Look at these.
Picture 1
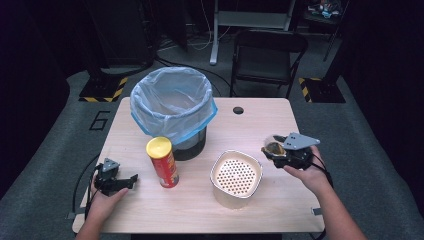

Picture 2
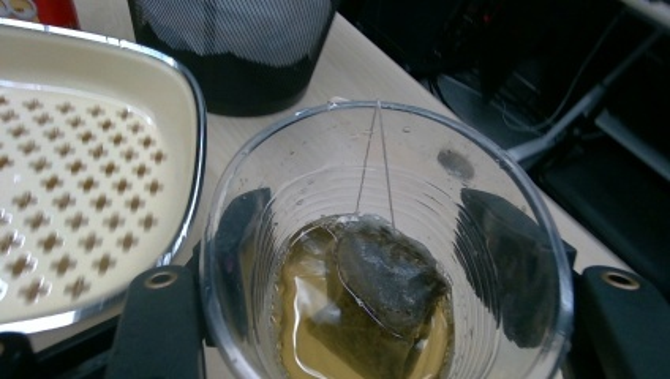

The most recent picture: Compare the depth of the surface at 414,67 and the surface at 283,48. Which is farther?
The surface at 414,67
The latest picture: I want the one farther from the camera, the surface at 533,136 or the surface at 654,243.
The surface at 533,136
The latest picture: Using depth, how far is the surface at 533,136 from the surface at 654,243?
Approximately 117.2 centimetres
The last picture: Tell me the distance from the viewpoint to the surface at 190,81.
Approximately 16.8 centimetres
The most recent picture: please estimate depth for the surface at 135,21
Approximately 31.8 centimetres
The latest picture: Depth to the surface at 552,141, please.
Approximately 179.2 centimetres
